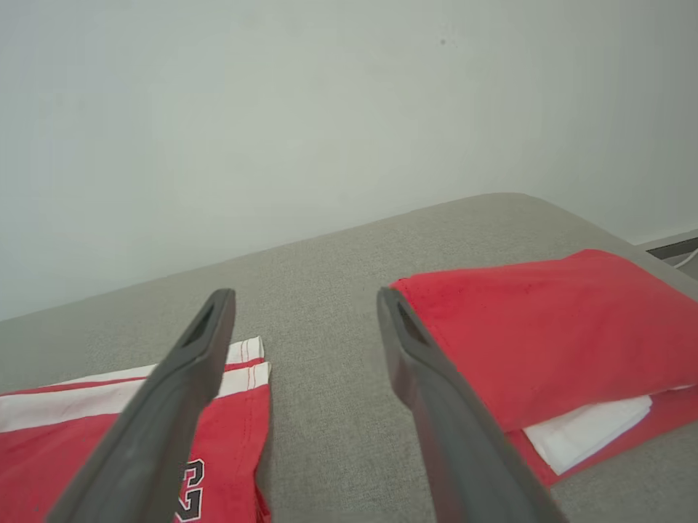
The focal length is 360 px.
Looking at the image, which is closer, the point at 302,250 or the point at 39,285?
the point at 302,250

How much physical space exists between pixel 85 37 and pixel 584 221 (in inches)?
27.24

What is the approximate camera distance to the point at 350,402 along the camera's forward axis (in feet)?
0.84

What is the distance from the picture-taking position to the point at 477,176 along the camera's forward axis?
0.67 metres

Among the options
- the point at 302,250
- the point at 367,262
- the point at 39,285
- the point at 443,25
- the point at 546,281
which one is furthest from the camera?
the point at 39,285

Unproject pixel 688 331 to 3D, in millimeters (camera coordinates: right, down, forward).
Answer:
(213, 44, 235)

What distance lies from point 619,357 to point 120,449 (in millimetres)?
263

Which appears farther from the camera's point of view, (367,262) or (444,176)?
(444,176)

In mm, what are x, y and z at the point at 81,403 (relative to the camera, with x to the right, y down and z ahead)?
(-209, 112, 259)

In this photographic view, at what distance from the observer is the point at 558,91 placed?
0.62m

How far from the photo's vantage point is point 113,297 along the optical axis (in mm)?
442

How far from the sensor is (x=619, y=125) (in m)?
0.67

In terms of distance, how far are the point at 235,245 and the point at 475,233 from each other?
0.41 m

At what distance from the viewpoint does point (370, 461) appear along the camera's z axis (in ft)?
0.74

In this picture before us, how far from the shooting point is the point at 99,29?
0.45 m

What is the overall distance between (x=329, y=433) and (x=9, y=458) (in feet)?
0.76

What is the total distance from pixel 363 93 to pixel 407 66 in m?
0.08

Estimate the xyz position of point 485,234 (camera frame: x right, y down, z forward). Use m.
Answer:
(0.156, -0.031, 0.426)

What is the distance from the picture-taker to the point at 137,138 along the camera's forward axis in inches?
20.74

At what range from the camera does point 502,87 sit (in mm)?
598

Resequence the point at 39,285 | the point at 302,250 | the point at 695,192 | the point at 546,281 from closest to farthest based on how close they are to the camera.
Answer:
the point at 546,281
the point at 302,250
the point at 39,285
the point at 695,192

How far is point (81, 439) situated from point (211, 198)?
1.416 ft

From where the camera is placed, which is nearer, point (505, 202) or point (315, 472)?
point (315, 472)
